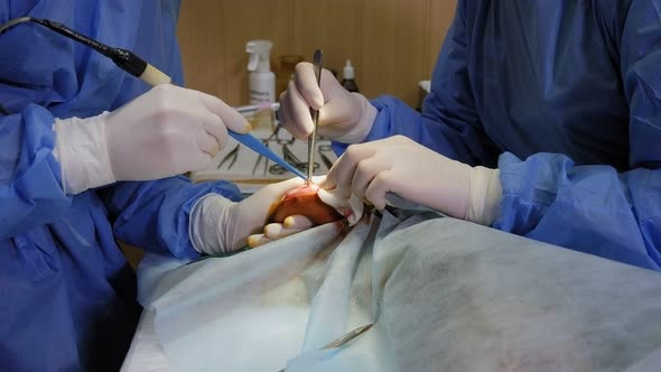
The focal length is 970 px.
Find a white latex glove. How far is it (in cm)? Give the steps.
Location: (143, 138)
Opposite edges: (58, 160), (240, 115)
Apparent size = sqrt((240 - 58)^2 + (160 - 115)^2) = 187 px
True size: about 18.2 cm
Depth = focal length * true size / apparent size = 970 * 18.2 / 187 = 94.4 cm
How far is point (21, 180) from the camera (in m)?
0.872
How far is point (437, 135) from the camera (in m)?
1.206
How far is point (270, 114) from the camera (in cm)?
156.8
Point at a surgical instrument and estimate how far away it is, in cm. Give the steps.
Location: (314, 115)
Opposite edges: (308, 183), (319, 49)
Apparent size = sqrt((319 - 308)^2 + (183 - 49)^2) = 134 px
True size: about 14.6 cm
Depth = focal length * true size / apparent size = 970 * 14.6 / 134 = 105.7 cm
